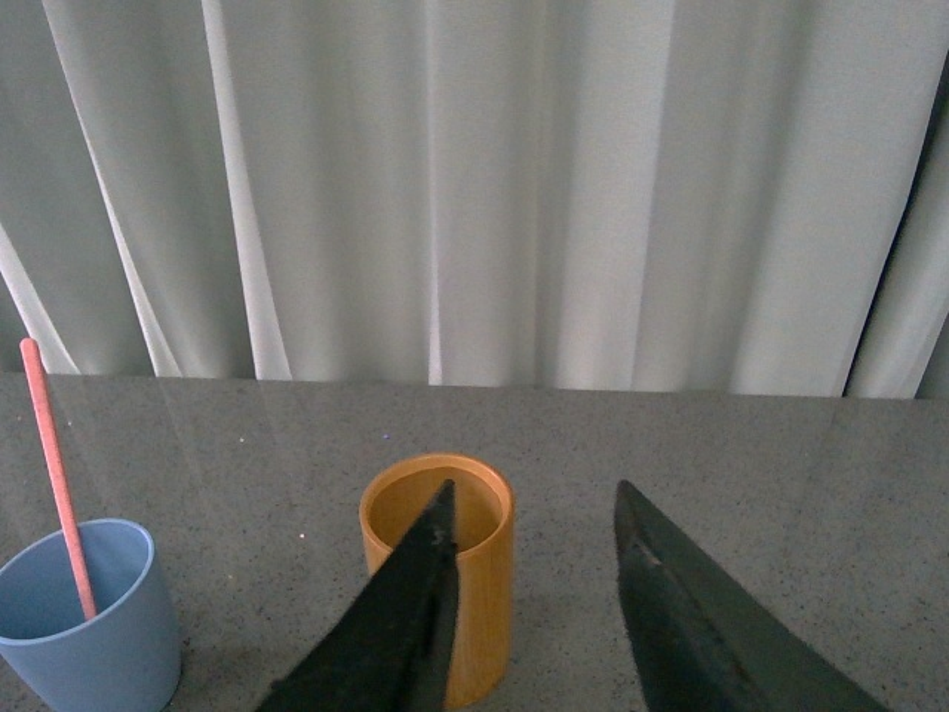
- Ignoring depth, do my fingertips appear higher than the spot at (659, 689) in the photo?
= yes
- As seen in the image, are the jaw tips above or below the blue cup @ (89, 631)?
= above
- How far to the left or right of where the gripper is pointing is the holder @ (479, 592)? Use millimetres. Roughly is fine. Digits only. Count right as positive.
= -6
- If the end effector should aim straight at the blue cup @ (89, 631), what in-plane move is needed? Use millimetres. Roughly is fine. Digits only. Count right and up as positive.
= [-195, -184]
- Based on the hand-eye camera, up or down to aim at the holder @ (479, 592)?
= down
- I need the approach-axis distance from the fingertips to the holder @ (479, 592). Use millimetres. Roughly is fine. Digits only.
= 125
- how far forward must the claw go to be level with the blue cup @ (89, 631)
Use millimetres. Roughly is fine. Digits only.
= 103
